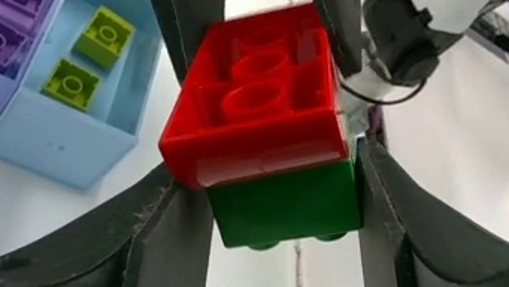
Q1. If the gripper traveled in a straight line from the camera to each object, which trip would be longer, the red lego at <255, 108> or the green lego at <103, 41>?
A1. the green lego

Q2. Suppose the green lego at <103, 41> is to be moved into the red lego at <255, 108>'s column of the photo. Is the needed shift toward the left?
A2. no

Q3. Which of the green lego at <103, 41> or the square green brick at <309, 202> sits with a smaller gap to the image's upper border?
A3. the green lego

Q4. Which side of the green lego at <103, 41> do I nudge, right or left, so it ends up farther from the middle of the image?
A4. right

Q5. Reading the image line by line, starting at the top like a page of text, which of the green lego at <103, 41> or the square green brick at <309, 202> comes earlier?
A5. the green lego

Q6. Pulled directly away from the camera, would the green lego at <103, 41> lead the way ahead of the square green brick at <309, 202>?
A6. yes

